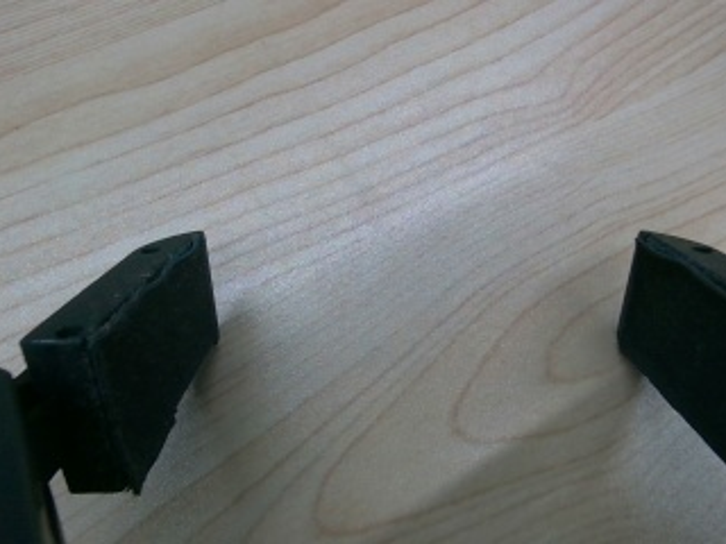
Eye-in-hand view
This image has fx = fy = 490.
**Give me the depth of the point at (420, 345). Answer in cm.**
I'd say 10.1 cm.

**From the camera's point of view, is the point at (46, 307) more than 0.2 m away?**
no

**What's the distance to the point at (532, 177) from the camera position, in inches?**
Its depth is about 4.6 in.

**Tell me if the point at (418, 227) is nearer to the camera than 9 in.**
yes

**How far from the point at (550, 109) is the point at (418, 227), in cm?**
Estimated: 4.9 cm.

